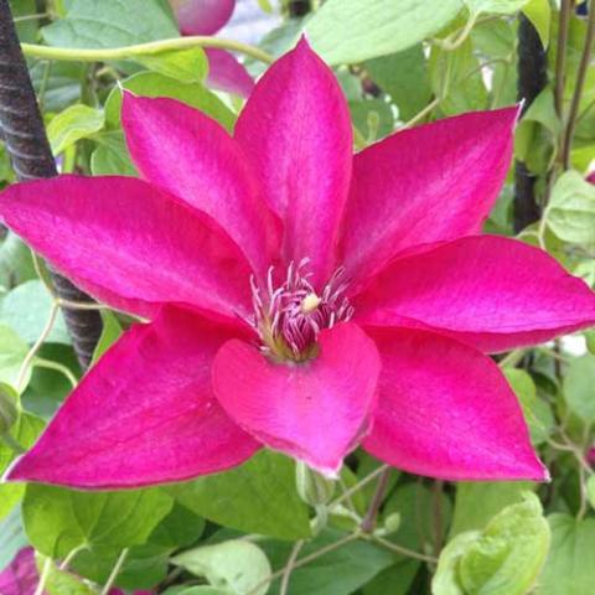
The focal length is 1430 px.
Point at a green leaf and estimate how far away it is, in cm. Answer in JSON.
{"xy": [91, 518], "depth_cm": 39.0}
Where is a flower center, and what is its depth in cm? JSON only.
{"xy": [296, 311], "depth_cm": 33.9}
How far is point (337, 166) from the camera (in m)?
0.34
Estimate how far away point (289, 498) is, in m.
0.39
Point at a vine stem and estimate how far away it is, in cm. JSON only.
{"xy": [143, 50], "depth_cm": 38.9}
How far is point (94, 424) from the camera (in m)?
0.30
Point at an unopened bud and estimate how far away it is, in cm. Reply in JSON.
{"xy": [312, 485], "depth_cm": 33.9}
